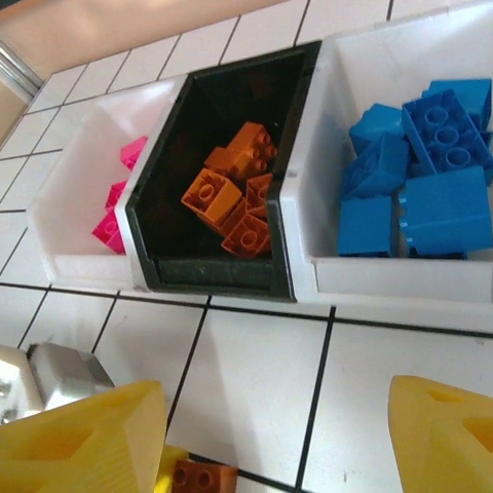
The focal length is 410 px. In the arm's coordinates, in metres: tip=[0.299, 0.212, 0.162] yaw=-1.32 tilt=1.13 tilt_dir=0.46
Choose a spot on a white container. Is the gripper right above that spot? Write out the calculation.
White container: pixel (383, 64)
Where the gripper would land: (397, 476)
Offset right in the picture ≈ 0.050 m (as if seen from straight overhead; perspective puts the point's pixel left of the landing spot)
Offset up in the picture ≈ 0.241 m
Picture right, in the arm's axes = (cos(yaw), sin(yaw)) = (cos(-1.32), sin(-1.32)) = (0.248, -0.969)
Picture up, in the arm's axes = (-sin(yaw), cos(yaw)) = (0.969, 0.248)
Move = offset right × picture right + offset up × picture up = 0.050 × (0.248, -0.969) + 0.241 × (0.969, 0.248) = (0.246, 0.011) m
Goal = tip + move = (0.299, 0.212) + (0.246, 0.011) = (0.545, 0.223) m
Distance to move = √(0.246² + 0.011²) = 0.246 m
Lined up (within 0.02 m)? 0.246 ≥ 0.02, so no
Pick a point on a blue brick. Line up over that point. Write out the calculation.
Blue brick: pixel (445, 220)
Where the gripper would land: (397, 476)
Offset right in the picture ≈ 0.054 m
Offset up in the picture ≈ 0.103 m
Picture right, in the arm's axes = (cos(yaw), sin(yaw)) = (cos(-1.32), sin(-1.32)) = (0.248, -0.969)
Picture up, in the arm's axes = (-sin(yaw), cos(yaw)) = (0.969, 0.248)
Move = offset right × picture right + offset up × picture up = 0.054 × (0.248, -0.969) + 0.103 × (0.969, 0.248) = (0.113, -0.027) m
Goal = tip + move = (0.299, 0.212) + (0.113, -0.027) = (0.412, 0.185) m
Distance to move = √(0.113² + (-0.027)²) = 0.116 m
Lined up before the move (within 0.02 m)? 0.116 ≥ 0.02, so no
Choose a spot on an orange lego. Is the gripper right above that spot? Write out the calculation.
Orange lego: pixel (194, 477)
Where the gripper would land: (397, 476)
Offset right in the picture ≈ -0.108 m
Offset up in the picture ≈ 0.004 m
Picture right, in the arm's axes = (cos(yaw), sin(yaw)) = (cos(-1.32), sin(-1.32)) = (0.248, -0.969)
Picture up, in the arm's axes = (-sin(yaw), cos(yaw)) = (0.969, 0.248)
Move = offset right × picture right + offset up × picture up = -0.108 × (0.248, -0.969) + 0.004 × (0.969, 0.248) = (-0.023, 0.106) m
Goal = tip + move = (0.299, 0.212) + (-0.023, 0.106) = (0.276, 0.318) m
Distance to move = √((-0.023)² + 0.106²) = 0.108 m
Lined up (within 0.02 m)? 0.108 ≥ 0.02, so no
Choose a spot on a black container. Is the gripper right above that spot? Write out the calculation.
Black container: pixel (262, 89)
Where the gripper would land: (397, 476)
Offset right in the picture ≈ -0.042 m
Offset up in the picture ≈ 0.269 m
Picture right, in the arm's axes = (cos(yaw), sin(yaw)) = (cos(-1.32), sin(-1.32)) = (0.248, -0.969)
Picture up, in the arm's axes = (-sin(yaw), cos(yaw)) = (0.969, 0.248)
Move = offset right × picture right + offset up × picture up = -0.042 × (0.248, -0.969) + 0.269 × (0.969, 0.248) = (0.250, 0.107) m
Goal = tip + move = (0.299, 0.212) + (0.250, 0.107) = (0.549, 0.319) m
Distance to move = √(0.250² + 0.107²) = 0.272 m
Lined up (within 0.02 m)? 0.272 ≥ 0.02, so no
